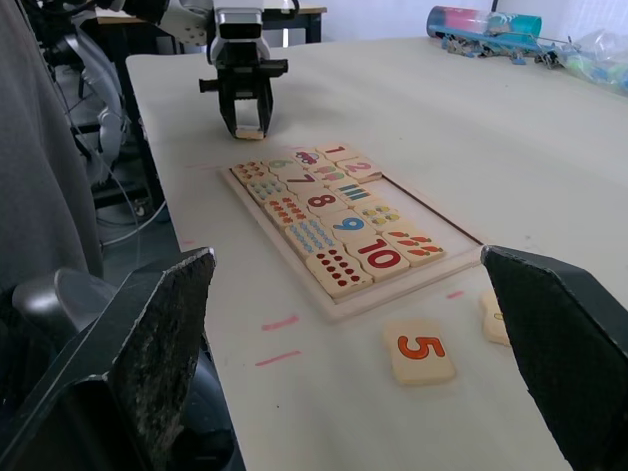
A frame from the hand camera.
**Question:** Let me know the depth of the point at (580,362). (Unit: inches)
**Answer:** 2.6

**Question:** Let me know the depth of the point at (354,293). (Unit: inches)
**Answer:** 8.7

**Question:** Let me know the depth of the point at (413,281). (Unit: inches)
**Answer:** 9.0

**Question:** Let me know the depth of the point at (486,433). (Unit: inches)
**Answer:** 6.2

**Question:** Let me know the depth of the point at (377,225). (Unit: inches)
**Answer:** 10.7

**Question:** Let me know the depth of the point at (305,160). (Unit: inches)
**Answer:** 14.0

